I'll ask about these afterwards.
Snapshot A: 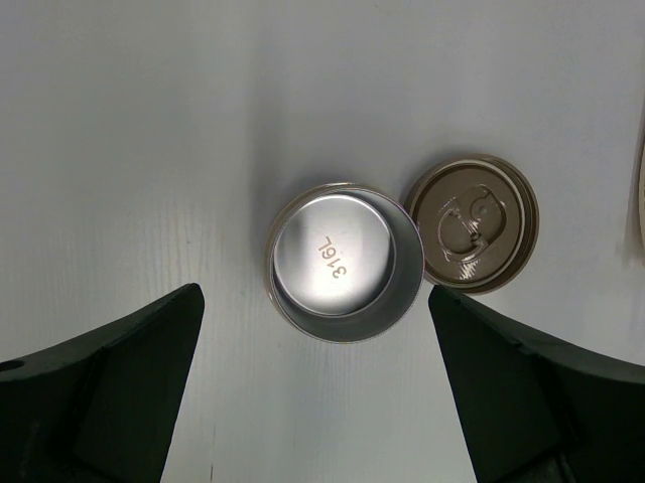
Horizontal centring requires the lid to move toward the left.
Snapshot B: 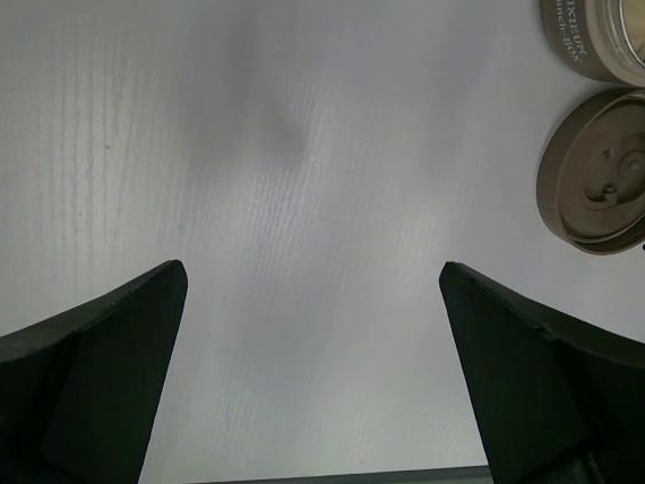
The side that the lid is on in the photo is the right.
